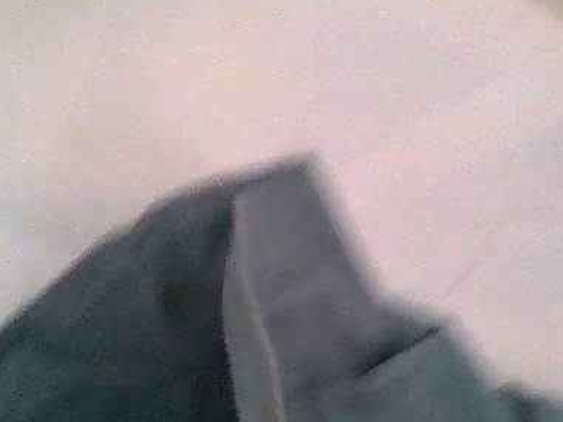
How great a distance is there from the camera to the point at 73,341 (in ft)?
0.917

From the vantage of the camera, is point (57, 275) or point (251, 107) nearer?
point (57, 275)

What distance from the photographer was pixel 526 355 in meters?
0.436

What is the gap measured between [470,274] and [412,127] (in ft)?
0.383

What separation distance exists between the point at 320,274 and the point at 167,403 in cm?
12.1

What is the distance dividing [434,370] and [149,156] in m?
0.218

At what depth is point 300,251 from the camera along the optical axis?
35.6cm

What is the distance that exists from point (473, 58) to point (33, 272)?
1.265ft

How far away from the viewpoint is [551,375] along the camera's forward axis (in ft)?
1.459

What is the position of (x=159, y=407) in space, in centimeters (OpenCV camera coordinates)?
(-6.2, 10.0, 29.1)

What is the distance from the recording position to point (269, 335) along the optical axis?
32.8 centimetres

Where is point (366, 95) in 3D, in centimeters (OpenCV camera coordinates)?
(6.0, -8.1, 42.2)

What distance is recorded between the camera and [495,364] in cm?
41.8

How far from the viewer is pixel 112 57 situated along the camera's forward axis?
1.089ft

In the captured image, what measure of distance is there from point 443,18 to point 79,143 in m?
0.322

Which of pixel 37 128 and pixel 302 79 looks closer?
pixel 37 128

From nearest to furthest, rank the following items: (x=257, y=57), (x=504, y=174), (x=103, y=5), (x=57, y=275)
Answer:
(x=57, y=275) → (x=103, y=5) → (x=257, y=57) → (x=504, y=174)

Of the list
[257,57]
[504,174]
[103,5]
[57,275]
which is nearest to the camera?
[57,275]

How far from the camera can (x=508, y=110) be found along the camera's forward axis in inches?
19.78

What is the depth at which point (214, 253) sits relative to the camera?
32.9cm

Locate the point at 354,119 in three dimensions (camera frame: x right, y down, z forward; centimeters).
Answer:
(5.0, -6.3, 41.0)

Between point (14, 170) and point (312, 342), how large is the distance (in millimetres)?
186

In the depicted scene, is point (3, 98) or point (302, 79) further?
point (302, 79)
